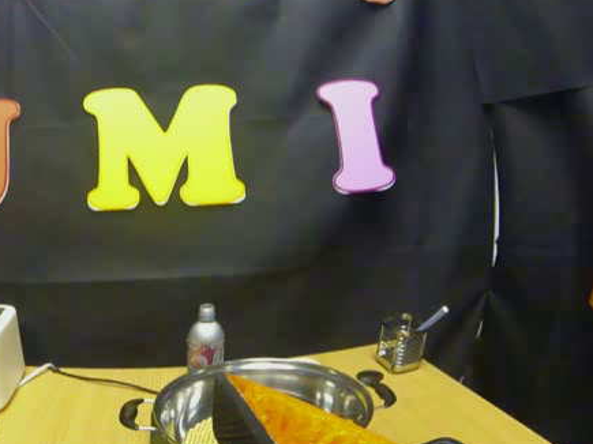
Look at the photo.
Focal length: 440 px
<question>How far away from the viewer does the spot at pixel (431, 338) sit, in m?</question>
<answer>around 1.012 m</answer>
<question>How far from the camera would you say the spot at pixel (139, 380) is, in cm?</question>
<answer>around 71.3 cm</answer>
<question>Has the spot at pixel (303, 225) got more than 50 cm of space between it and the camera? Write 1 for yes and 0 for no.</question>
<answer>1</answer>
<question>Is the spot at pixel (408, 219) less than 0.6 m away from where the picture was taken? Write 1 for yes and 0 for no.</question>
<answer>0</answer>
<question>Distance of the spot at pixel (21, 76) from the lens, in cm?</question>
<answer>around 74.0 cm</answer>
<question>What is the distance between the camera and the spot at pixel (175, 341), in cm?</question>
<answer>around 90.3 cm</answer>
